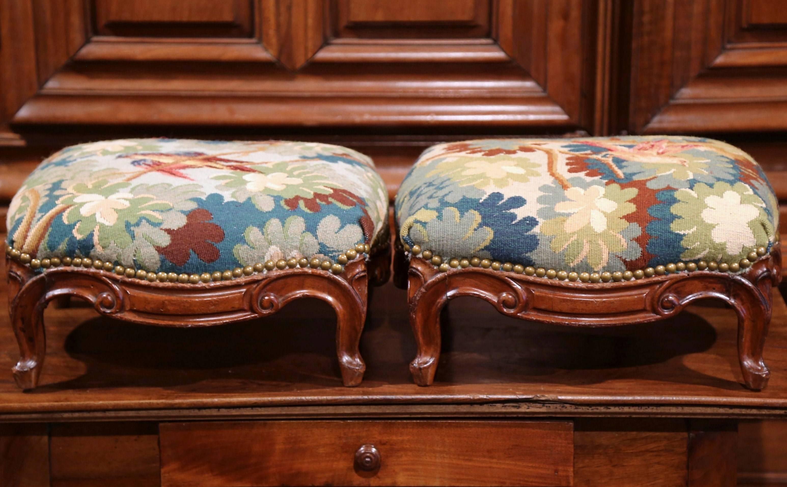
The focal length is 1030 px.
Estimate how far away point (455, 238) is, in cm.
95.2
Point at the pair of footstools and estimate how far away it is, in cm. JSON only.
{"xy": [441, 241], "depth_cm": 95.5}
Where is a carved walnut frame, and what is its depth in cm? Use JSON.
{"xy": [589, 303], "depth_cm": 95.0}
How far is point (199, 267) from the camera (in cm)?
94.5
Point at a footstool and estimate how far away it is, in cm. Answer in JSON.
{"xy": [589, 234], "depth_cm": 93.0}
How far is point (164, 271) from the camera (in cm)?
94.9
